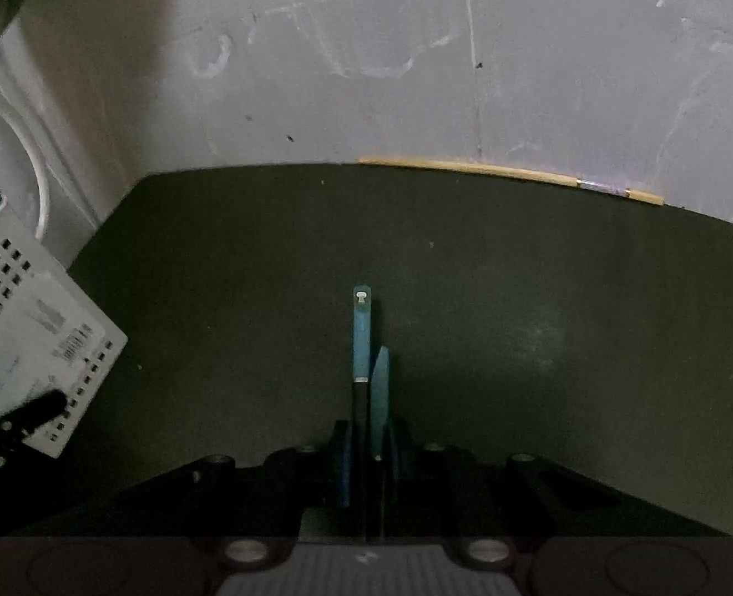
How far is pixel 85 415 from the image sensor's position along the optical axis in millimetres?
240

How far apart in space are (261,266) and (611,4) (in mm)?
279

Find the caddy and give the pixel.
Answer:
(14, 335)

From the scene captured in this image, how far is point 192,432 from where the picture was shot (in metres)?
0.216

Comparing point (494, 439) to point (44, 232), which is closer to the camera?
point (494, 439)

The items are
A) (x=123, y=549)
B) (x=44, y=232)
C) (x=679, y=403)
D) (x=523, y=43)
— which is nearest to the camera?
(x=123, y=549)

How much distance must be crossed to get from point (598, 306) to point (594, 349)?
0.027 meters

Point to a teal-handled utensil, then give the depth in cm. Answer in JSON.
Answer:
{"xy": [362, 335], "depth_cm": 20.3}

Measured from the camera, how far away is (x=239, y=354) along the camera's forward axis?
0.786 feet

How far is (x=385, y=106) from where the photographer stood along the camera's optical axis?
27.0 centimetres

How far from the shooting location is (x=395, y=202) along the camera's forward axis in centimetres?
28.6

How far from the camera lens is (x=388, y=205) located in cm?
28.6

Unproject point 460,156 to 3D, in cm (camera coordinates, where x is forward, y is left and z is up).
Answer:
(28.1, -6.8, 10.3)

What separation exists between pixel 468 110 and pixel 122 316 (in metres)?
0.296

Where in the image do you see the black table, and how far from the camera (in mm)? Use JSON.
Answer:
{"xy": [530, 307], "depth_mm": 215}

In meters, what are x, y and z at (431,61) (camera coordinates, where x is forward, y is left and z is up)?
(0.229, -0.041, 0.151)

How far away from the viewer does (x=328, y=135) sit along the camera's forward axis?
308 mm

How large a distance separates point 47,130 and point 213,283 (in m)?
0.427

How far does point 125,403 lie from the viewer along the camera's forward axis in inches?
9.36

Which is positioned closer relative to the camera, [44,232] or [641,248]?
[641,248]
